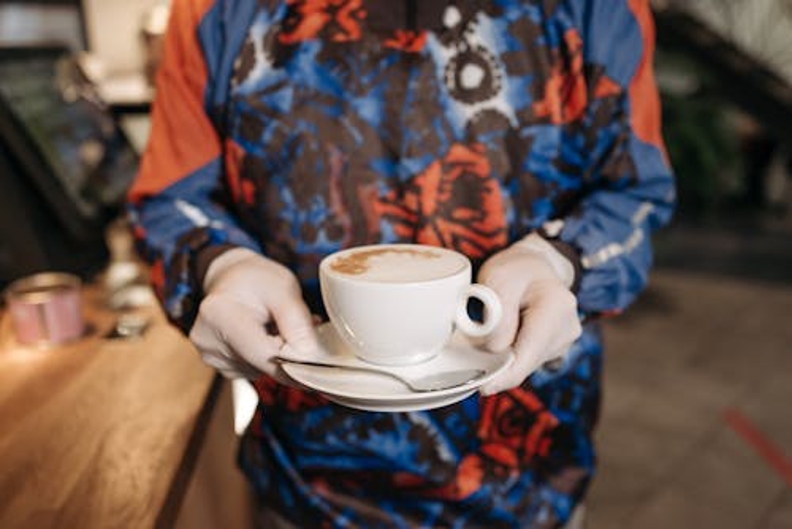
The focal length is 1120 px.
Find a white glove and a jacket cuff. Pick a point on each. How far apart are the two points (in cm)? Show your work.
White glove: pixel (531, 308), depth: about 77.0 cm
Jacket cuff: pixel (556, 254), depth: about 84.2 cm
Difference across the image: about 4.7 cm
Depth difference = 84.2 - 77.0 = 7.2 cm
Distance = sqrt(difference across the image^2 + depth difference^2) = sqrt(4.7^2 + 7.2^2) = 8.6 cm
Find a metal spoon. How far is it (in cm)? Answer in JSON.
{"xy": [409, 382], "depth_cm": 72.3}
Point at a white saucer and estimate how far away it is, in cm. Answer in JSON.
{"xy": [387, 385], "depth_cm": 73.5}
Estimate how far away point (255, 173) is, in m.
0.885
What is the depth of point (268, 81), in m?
0.870
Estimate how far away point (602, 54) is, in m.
0.850
